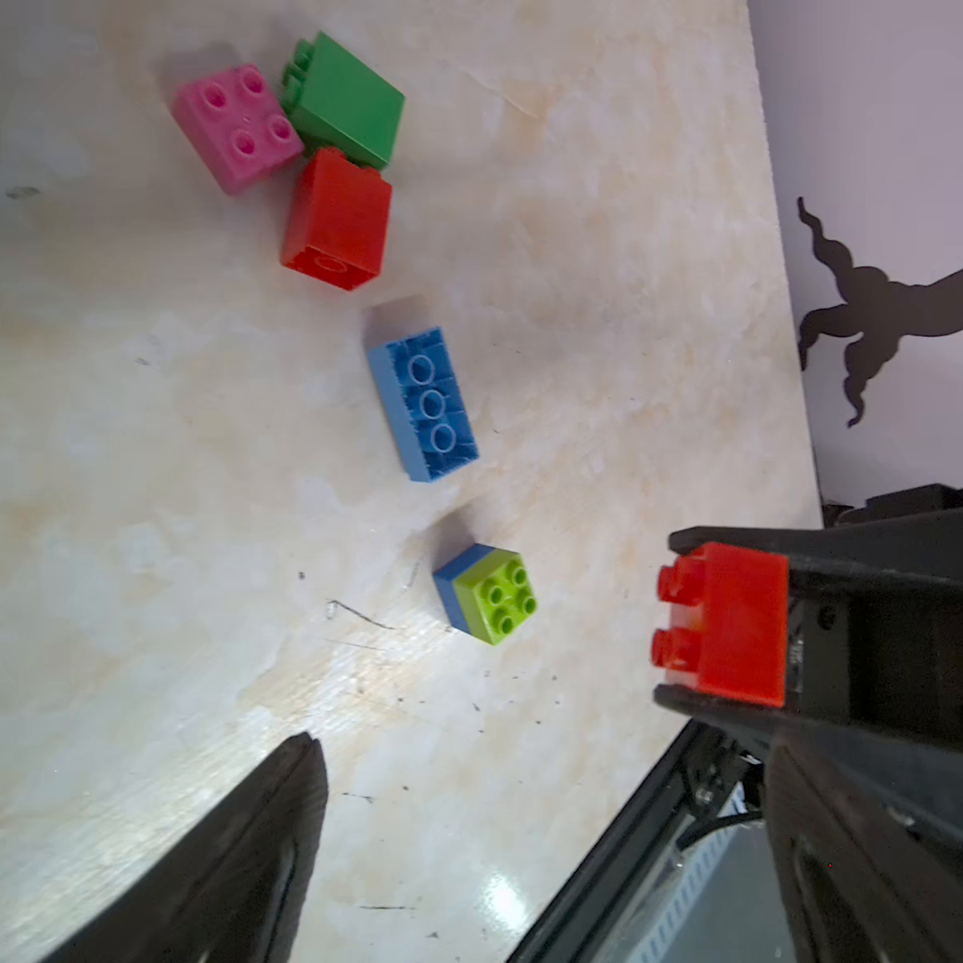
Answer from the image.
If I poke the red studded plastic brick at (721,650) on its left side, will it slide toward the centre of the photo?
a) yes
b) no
b
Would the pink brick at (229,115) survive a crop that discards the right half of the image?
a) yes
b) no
a
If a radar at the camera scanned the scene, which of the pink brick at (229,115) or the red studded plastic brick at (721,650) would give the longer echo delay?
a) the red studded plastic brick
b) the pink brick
b
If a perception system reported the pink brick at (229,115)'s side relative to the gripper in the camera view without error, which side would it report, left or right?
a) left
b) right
a
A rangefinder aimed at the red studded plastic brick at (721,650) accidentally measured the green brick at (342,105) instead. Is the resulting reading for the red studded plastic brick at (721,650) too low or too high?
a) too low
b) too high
b
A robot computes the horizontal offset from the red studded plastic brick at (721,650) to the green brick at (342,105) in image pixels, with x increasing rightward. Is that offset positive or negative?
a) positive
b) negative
b
